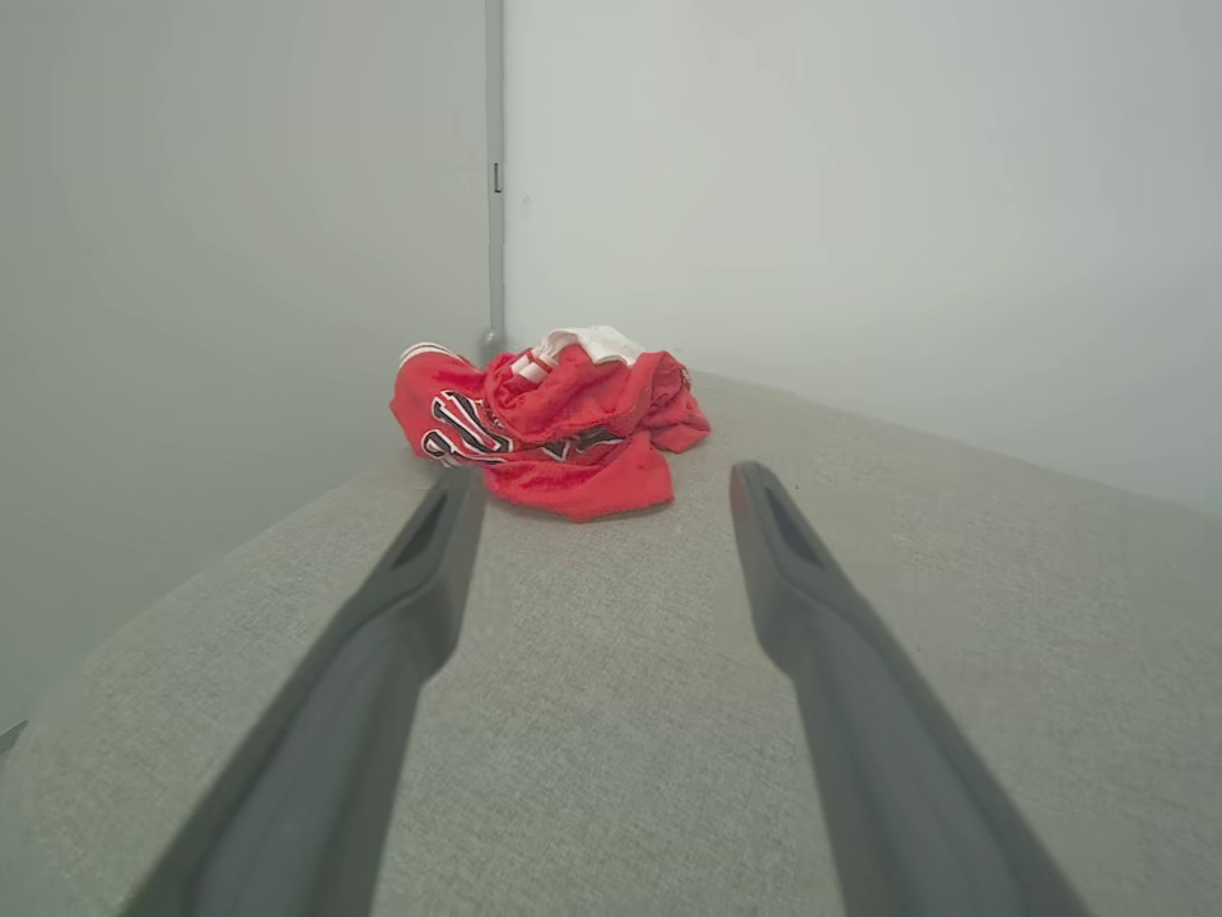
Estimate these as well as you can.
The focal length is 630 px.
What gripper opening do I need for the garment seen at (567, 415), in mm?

101 millimeters

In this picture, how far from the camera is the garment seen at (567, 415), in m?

0.352 meters

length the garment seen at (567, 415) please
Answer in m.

0.187 meters

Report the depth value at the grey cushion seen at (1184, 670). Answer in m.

0.266 meters

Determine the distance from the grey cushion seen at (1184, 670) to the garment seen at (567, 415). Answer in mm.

317 millimeters

